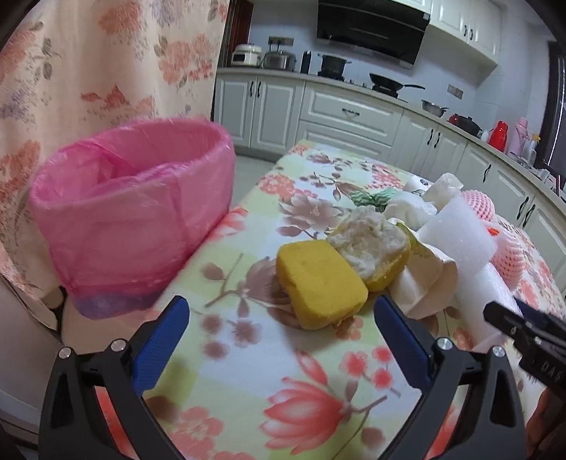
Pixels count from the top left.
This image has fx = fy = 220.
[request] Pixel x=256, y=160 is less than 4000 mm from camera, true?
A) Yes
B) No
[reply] A)
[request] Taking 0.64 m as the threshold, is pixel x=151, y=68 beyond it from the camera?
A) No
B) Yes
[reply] A)
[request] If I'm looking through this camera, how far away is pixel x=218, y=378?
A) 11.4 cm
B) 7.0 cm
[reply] A)
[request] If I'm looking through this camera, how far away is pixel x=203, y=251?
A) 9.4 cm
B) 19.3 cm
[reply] B)
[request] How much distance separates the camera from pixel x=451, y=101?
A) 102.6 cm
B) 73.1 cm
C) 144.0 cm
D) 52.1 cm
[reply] C)
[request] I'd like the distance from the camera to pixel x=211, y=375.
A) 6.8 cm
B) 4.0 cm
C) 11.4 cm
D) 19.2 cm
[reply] C)
